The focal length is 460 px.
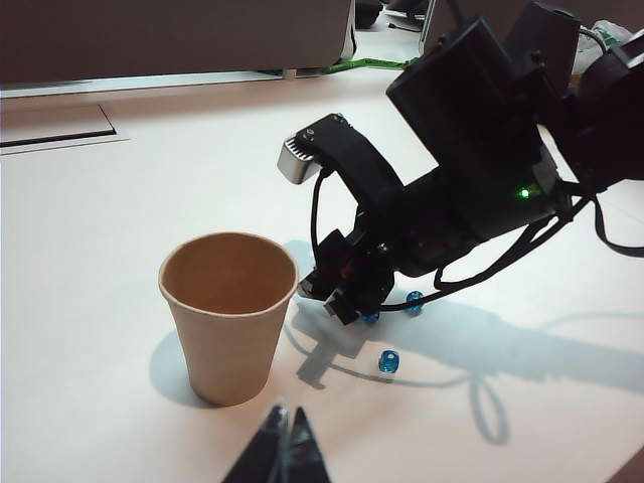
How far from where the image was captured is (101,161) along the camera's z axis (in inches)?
19.74

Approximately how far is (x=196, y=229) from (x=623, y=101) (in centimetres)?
34.6

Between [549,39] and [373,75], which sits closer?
[549,39]

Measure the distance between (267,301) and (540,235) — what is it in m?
0.174

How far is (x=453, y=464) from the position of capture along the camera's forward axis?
11.23 inches

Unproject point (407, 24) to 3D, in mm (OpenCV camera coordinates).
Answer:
(212, -606, 1276)

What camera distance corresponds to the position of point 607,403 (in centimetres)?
34.0

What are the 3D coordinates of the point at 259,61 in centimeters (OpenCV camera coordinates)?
(-11.6, -29.3, 74.2)

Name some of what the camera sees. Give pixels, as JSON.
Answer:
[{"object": "cup", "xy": [229, 313]}]

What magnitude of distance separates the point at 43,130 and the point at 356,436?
50.0 cm

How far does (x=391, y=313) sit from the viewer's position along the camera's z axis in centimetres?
38.1

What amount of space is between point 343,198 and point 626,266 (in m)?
0.310

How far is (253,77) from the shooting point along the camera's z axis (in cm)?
77.3

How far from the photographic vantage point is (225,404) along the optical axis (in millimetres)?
293

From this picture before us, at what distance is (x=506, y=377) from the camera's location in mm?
345

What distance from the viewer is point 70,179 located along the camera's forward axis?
467mm

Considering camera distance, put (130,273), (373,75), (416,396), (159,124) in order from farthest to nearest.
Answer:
(373,75)
(159,124)
(130,273)
(416,396)

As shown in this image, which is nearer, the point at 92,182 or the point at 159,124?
the point at 92,182
